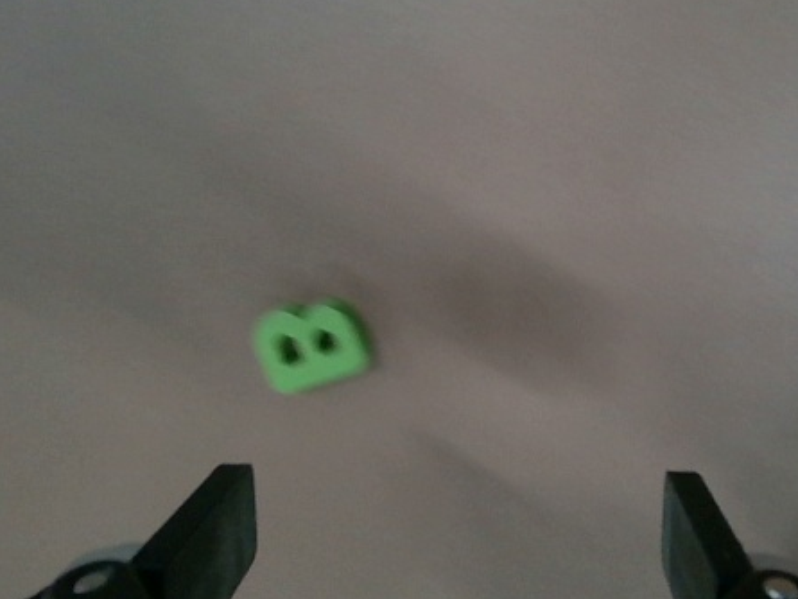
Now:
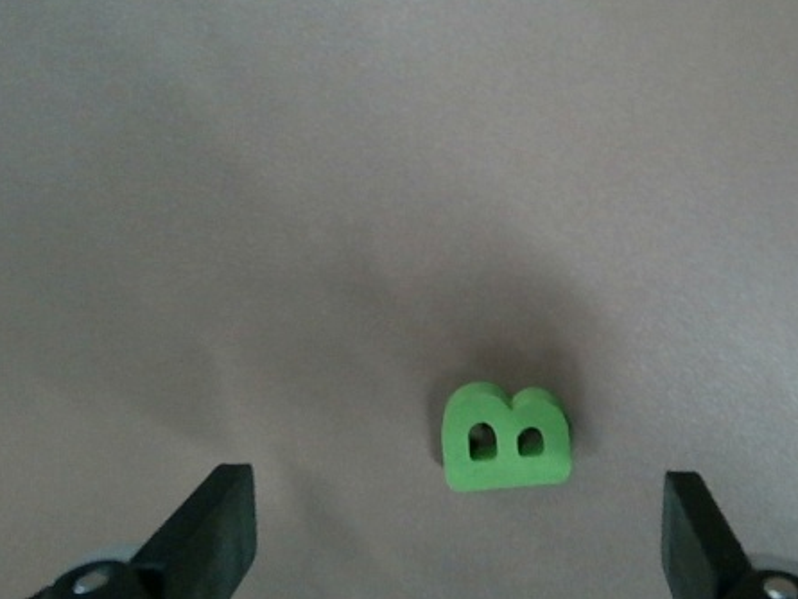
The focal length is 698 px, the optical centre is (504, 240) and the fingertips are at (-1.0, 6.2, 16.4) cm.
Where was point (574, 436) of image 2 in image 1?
[363, 331]
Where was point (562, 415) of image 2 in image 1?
[345, 316]
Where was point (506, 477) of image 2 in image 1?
[319, 376]
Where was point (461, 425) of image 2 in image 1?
[267, 340]
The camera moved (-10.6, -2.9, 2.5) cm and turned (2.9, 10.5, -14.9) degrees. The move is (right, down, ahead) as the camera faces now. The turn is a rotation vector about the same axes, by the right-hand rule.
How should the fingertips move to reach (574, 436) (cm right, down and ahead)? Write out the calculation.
Same point in image 1: (363, 331)
Lens distortion: small
With the camera's turn undone = (363, 331) rotated by (-2.9, -10.5, 14.9) degrees = (198, 314)
Parallax in x = 198 - 574 = -376 px
Pixels from centre = 198 - 504 = -306 px
Depth = (focal length * move right - pixels from centre * move ahead) / parallax = (698 * (-10.6) - (-306) * 2.5) / (-376) = (-7398.8 - (-765)) / (-376) = -6633.8 / (-376) = 17.6 cm
Right of the camera = (x - centre x) * depth / focal length = (574 - 504) * 17.6 / 698 = 1.8 cm
Down from the camera = (y - centre y) * depth / focal length = (436 - 240) * 17.6 / 698 = 4.9 cm
From the fingertips = (right, down, depth) - fingertips = (1.8, 4.9, 17.6) - (-1.0, 6.2, 16.4) = (2.8, -1.3, 1.2) cm
Between the fingers? maybe
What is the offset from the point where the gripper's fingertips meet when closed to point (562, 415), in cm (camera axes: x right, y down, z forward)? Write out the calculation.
Same point in image 1: (345, 316)
Lens distortion: small
With the camera's turn undone = (345, 316) rotated by (-2.9, -10.5, 14.9) degrees = (183, 294)
Parallax in x = 183 - 562 = -379 px
Pixels from centre = 183 - 504 = -321 px
Depth = (focal length * move right - pixels from centre * move ahead) / parallax = (698 * (-10.6) - (-321) * 2.5) / (-379) = (-7398.8 - (-802.5)) / (-379) = -6596.3 / (-379) = 17.4 cm
Right of the camera = (x - centre x) * depth / focal length = (562 - 504) * 17.4 / 698 = 1.4 cm
Down from the camera = (y - centre y) * depth / focal length = (415 - 240) * 17.4 / 698 = 4.4 cm
From the fingertips = (right, down, depth) - fingertips = (1.4, 4.4, 17.4) - (-1.0, 6.2, 16.4) = (2.4, -1.8, 1.0) cm
Between the fingers? maybe
